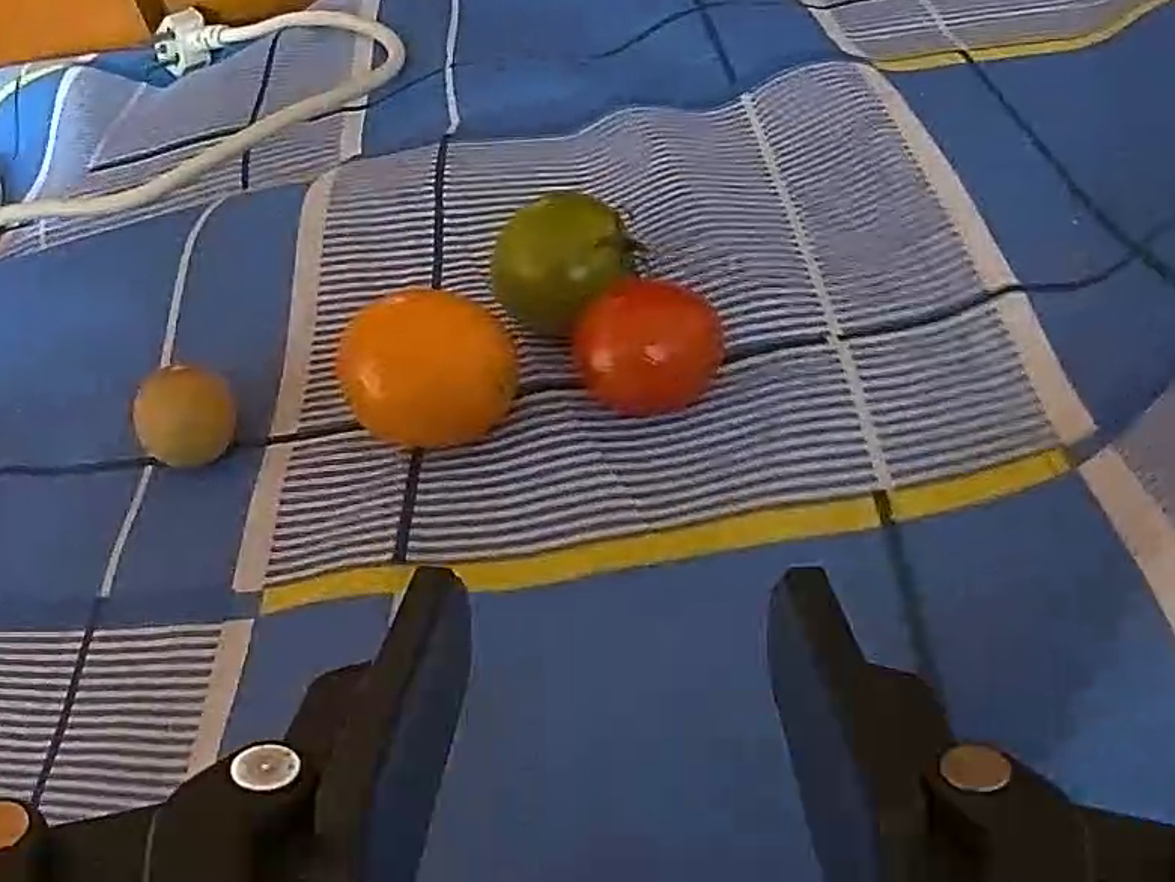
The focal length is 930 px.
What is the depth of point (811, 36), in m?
0.289
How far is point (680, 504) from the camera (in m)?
0.175
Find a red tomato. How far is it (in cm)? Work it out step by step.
Position in the image: (640, 342)
Endpoints: (572, 346), (722, 346)
Span in the image = 722 − 572 = 150 px
True span ≈ 3.1 cm
Distance from the camera = focal length × true span ÷ span in the image = 930 × 3.1 ÷ 150 = 19.2 cm
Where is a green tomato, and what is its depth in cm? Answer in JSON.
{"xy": [564, 247], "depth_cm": 20.3}
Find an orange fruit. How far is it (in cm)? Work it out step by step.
Position in the image: (423, 361)
Endpoints: (337, 368), (515, 368)
Span in the image = 515 − 337 = 178 px
True span ≈ 3.9 cm
Distance from the camera = focal length × true span ÷ span in the image = 930 × 3.9 ÷ 178 = 20.4 cm
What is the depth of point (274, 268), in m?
0.249
